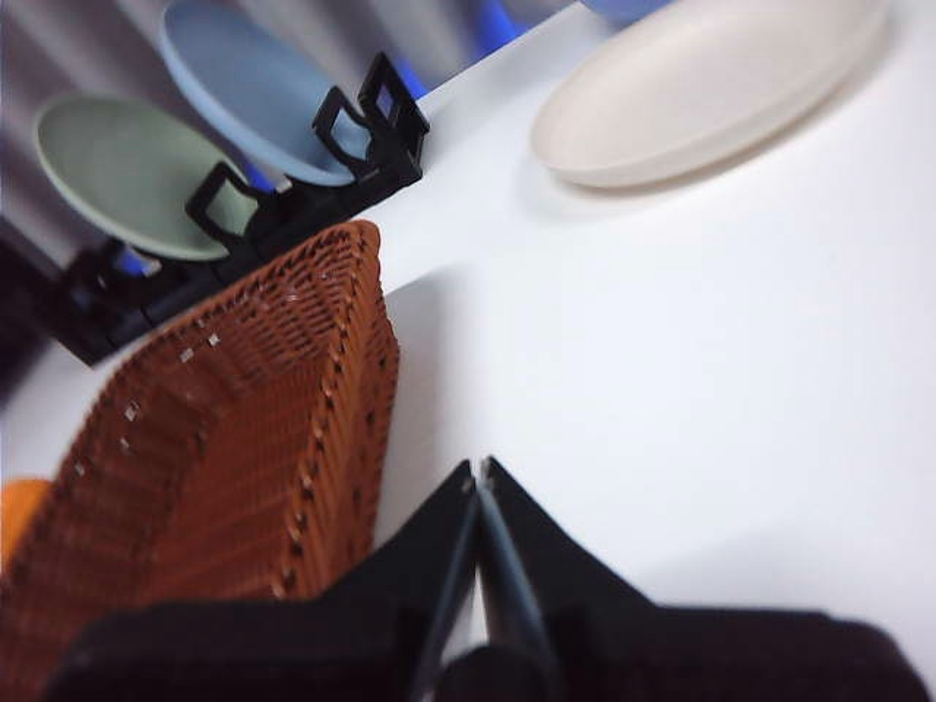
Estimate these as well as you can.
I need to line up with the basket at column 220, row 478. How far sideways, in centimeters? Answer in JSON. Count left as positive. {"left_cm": 14.5}
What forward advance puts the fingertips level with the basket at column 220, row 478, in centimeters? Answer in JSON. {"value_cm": 21.4}
